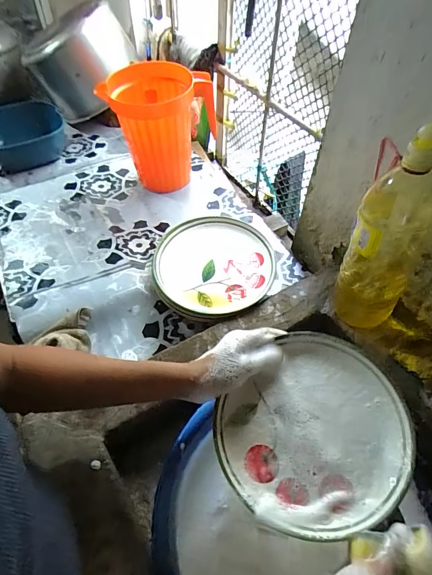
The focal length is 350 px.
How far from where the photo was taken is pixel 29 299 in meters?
0.61

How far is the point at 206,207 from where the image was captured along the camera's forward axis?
31.88 inches

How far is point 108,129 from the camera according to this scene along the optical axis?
1047 mm

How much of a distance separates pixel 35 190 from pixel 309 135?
2.082 feet

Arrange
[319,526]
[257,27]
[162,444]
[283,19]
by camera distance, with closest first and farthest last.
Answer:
[319,526], [162,444], [283,19], [257,27]

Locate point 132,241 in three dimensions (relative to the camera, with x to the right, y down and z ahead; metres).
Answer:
(-0.175, -0.097, 0.736)

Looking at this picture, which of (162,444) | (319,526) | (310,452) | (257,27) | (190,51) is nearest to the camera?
(319,526)

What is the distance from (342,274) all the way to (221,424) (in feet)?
0.91

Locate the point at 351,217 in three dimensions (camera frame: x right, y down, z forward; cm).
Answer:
(22.0, -11.3, 57.0)

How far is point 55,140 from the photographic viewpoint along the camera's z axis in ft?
3.02

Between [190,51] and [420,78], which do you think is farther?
[190,51]

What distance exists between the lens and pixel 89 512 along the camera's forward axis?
0.41 metres

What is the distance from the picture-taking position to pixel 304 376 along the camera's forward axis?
1.444 feet

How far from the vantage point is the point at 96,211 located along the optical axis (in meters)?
0.78

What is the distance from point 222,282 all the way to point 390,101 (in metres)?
0.36

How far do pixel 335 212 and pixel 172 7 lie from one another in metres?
0.76

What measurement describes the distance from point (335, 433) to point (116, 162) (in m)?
0.82

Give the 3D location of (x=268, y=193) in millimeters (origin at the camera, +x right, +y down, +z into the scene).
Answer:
(128, -232, 862)

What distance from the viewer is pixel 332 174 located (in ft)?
1.85

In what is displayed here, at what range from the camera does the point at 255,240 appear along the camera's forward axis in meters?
0.67

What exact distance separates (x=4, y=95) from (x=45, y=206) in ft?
1.81

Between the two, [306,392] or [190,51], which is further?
[190,51]

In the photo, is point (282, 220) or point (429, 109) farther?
point (282, 220)
